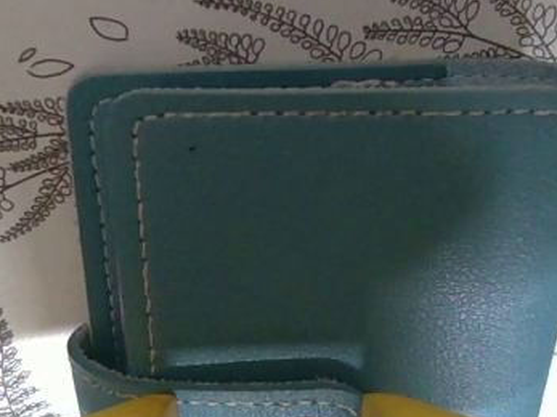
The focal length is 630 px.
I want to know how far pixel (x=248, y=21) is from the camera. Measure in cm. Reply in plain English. Pixel (x=248, y=21) has a depth from the camera of 9.1 centimeters.
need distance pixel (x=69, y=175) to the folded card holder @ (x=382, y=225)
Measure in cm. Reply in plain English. Straight-line distance, pixel (x=69, y=175) to the folded card holder @ (x=382, y=225): 4.8 centimeters.
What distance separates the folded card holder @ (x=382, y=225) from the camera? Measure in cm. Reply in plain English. The folded card holder @ (x=382, y=225) is at a depth of 8.4 centimeters.
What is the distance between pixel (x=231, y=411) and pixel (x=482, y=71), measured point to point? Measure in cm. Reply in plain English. The straight-line distance between pixel (x=231, y=411) and pixel (x=482, y=71) is 6.4 centimeters.
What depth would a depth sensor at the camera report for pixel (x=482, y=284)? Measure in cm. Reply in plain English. Pixel (x=482, y=284) appears at a camera distance of 8.9 centimeters.
